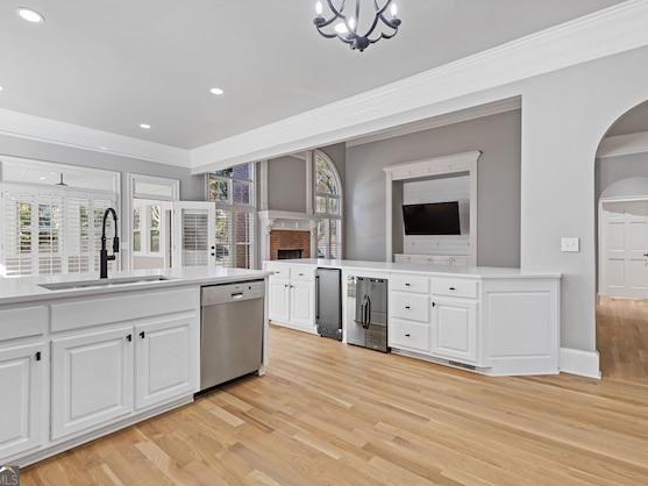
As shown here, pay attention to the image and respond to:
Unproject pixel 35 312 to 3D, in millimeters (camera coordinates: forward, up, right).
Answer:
(1755, -348, -1449)

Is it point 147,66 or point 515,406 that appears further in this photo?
point 147,66

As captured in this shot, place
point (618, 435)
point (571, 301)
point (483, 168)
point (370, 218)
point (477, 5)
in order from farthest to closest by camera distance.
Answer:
point (370, 218)
point (483, 168)
point (571, 301)
point (477, 5)
point (618, 435)

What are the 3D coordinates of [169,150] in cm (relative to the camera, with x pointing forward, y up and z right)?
(574, 151, -253)

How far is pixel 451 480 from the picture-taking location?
169 cm

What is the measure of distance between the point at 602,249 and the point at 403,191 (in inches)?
164

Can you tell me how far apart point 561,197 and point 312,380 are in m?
2.54

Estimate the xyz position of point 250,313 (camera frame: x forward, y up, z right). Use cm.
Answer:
(289, -58, -60)

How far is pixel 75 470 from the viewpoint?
1.75m

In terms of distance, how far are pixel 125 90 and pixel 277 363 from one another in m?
3.19

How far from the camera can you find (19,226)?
14.0 ft

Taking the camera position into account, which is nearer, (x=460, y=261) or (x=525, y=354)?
(x=525, y=354)

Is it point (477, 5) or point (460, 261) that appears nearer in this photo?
point (477, 5)

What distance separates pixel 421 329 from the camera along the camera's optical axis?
3.35 meters

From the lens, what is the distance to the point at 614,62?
2.70 meters

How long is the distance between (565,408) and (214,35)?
12.1 feet

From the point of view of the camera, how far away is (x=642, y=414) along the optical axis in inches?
90.9

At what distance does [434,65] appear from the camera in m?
3.25

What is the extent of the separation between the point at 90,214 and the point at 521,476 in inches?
216

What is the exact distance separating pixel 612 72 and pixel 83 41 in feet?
13.4

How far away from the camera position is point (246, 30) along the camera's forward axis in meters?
2.68

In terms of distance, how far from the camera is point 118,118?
4.43 meters

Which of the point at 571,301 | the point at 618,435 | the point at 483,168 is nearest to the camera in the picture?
the point at 618,435
